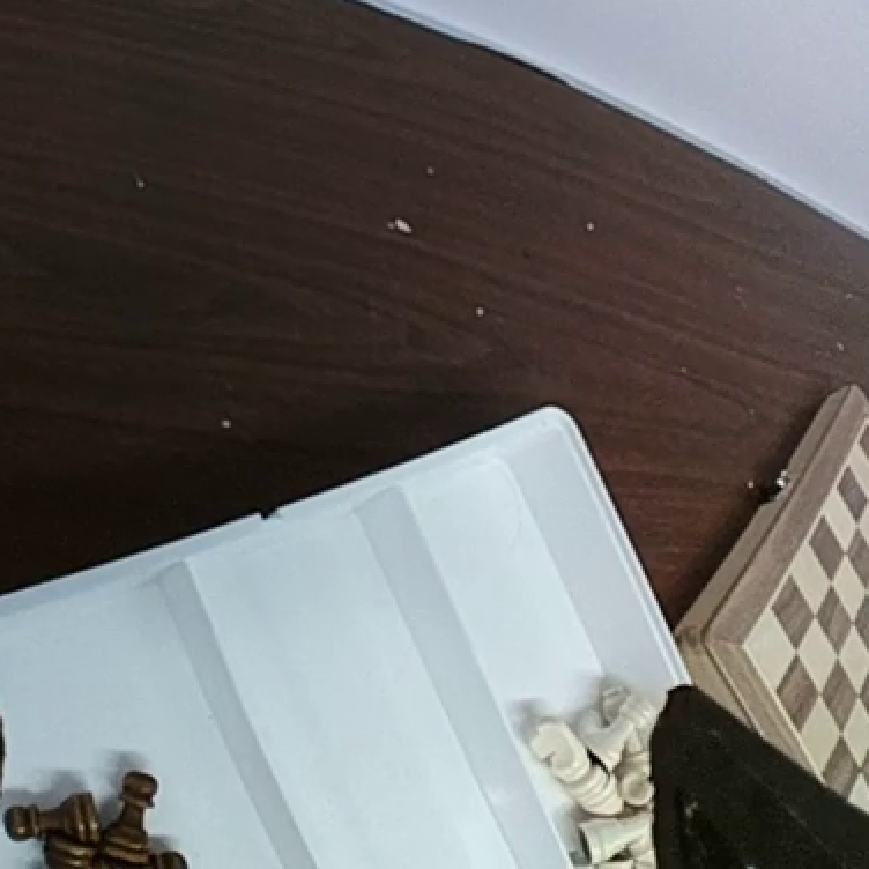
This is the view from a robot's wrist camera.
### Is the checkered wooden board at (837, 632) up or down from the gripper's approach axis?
Down.

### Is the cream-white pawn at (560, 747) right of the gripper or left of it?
Right.

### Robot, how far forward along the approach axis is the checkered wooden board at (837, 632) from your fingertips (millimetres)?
183 millimetres.

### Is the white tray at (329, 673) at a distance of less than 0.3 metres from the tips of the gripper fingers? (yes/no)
Yes.

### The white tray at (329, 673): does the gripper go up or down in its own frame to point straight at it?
Down.

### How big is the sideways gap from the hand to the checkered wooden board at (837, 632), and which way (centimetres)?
28 centimetres to the right.

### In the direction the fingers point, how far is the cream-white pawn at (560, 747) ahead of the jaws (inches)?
4 inches.

